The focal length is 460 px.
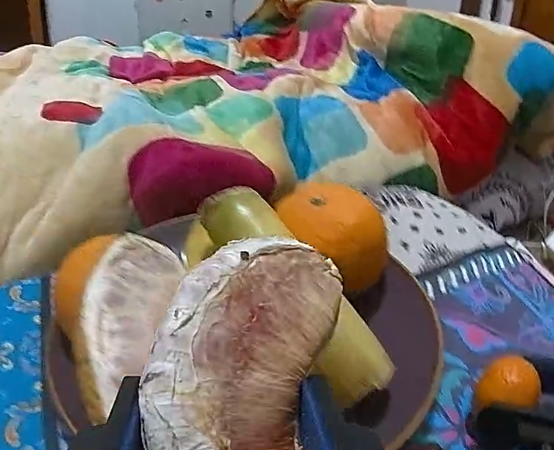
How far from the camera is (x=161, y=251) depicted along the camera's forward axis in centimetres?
19.2

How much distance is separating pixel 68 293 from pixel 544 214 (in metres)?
0.771

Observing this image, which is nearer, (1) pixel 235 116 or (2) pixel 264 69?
(1) pixel 235 116

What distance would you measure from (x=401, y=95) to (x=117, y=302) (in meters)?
0.582

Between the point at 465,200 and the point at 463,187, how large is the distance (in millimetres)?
35

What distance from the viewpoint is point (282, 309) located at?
11.8cm

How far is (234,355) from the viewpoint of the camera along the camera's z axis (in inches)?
4.14

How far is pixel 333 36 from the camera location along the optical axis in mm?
831

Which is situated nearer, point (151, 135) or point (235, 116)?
point (151, 135)

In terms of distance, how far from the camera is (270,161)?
0.508 metres

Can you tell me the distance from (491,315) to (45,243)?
0.379 meters

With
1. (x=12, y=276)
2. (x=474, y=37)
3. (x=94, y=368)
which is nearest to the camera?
(x=94, y=368)

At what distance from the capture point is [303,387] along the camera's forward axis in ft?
0.366

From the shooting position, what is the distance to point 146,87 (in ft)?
2.442

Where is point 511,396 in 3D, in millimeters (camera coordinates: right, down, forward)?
(108, 73, 176)

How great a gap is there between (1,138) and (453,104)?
2.008 feet

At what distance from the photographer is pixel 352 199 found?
23.6 cm

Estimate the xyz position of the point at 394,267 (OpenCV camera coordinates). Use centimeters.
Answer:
(6.8, 2.3, 25.8)

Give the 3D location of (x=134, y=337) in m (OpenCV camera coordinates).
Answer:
(-0.050, 0.039, 0.153)

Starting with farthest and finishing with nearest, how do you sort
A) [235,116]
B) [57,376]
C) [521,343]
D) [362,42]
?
[362,42] → [235,116] → [521,343] → [57,376]

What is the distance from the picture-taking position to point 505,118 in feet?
1.894

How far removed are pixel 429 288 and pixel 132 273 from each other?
183mm

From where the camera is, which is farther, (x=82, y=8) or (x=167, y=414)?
(x=82, y=8)
